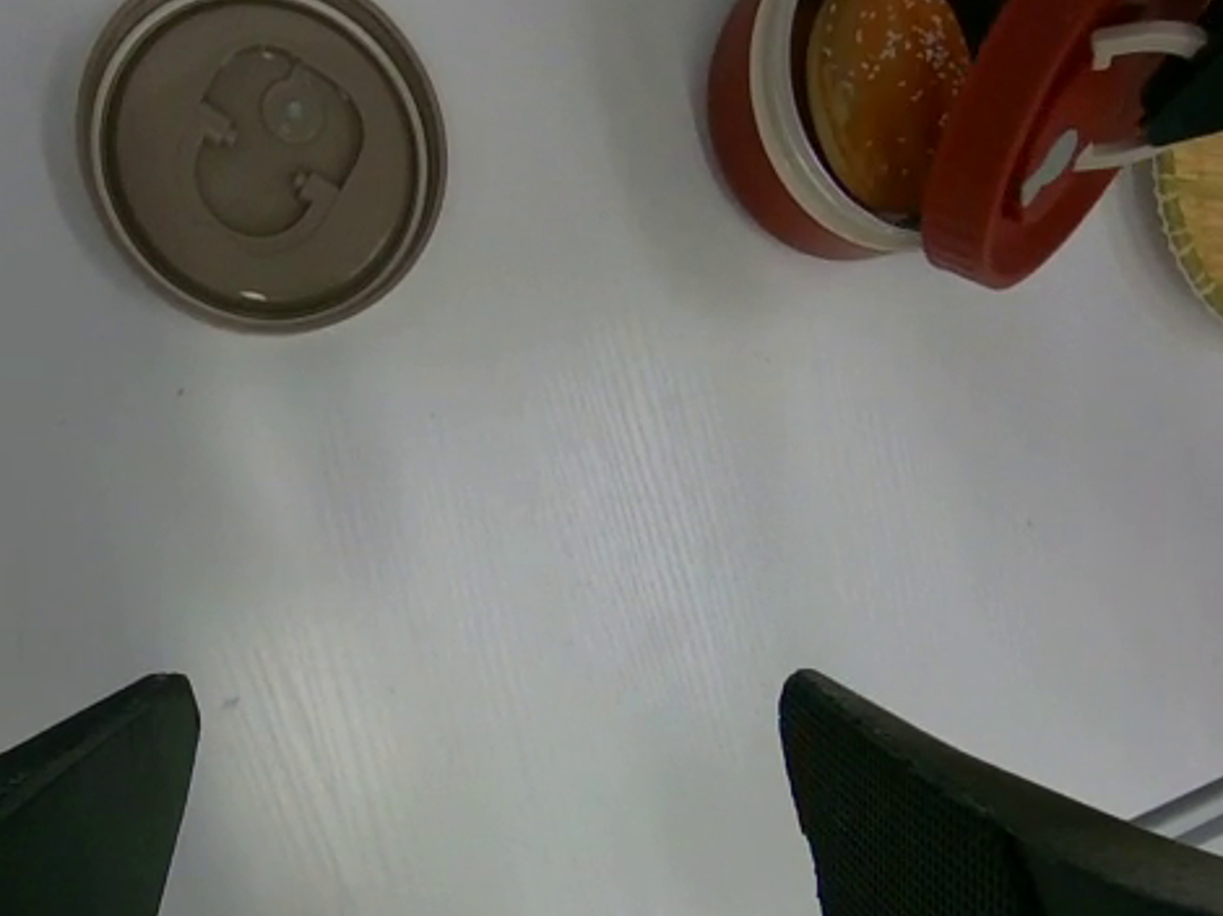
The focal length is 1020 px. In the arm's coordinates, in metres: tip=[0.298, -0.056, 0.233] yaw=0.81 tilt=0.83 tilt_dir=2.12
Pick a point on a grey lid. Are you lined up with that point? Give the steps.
Grey lid: pixel (264, 141)
Spot straight below the gripper: (316, 578)
Gap right in the picture ~ -0.016 m
Gap up in the picture ~ 0.145 m
Picture right, in the arm's axes = (cos(yaw), sin(yaw)) = (cos(0.81), sin(0.81)) = (0.689, 0.724)
Picture up, in the arm's axes = (-sin(yaw), cos(yaw)) = (-0.724, 0.689)
Move = gap right * picture right + gap up * picture up = -0.016 * (0.689, 0.724) + 0.145 * (-0.724, 0.689) = (-0.116, 0.088) m
Target = tip + move = (0.298, -0.056) + (-0.116, 0.088) = (0.182, 0.032) m
Distance to move = sqrt((-0.116)**2 + 0.088**2) = 0.146 m
Lined up (within 0.02 m)? 0.146 >= 0.02, so no
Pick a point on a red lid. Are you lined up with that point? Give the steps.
Red lid: pixel (1034, 107)
Spot straight below the gripper: (316, 578)
Gap right in the picture ~ 0.182 m
Gap up in the picture ~ 0.133 m
Picture right, in the arm's axes = (cos(yaw), sin(yaw)) = (cos(0.81), sin(0.81)) = (0.689, 0.724)
Picture up, in the arm's axes = (-sin(yaw), cos(yaw)) = (-0.724, 0.689)
Move = gap right * picture right + gap up * picture up = 0.182 * (0.689, 0.724) + 0.133 * (-0.724, 0.689) = (0.029, 0.223) m
Target = tip + move = (0.298, -0.056) + (0.029, 0.223) = (0.327, 0.167) m
Distance to move = sqrt(0.029**2 + 0.223**2) = 0.225 m
Lined up (within 0.02 m)? 0.225 >= 0.02, so no
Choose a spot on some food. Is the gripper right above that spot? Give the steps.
Food: pixel (888, 58)
Spot straight below the gripper: (316, 578)
Gap right in the picture ~ 0.187 m
Gap up in the picture ~ 0.174 m
Picture right, in the arm's axes = (cos(yaw), sin(yaw)) = (cos(0.81), sin(0.81)) = (0.689, 0.724)
Picture up, in the arm's axes = (-sin(yaw), cos(yaw)) = (-0.724, 0.689)
Move = gap right * picture right + gap up * picture up = 0.187 * (0.689, 0.724) + 0.174 * (-0.724, 0.689) = (0.003, 0.255) m
Target = tip + move = (0.298, -0.056) + (0.003, 0.255) = (0.301, 0.199) m
Distance to move = sqrt(0.003**2 + 0.255**2) = 0.255 m
Lined up (within 0.02 m)? 0.255 >= 0.02, so no
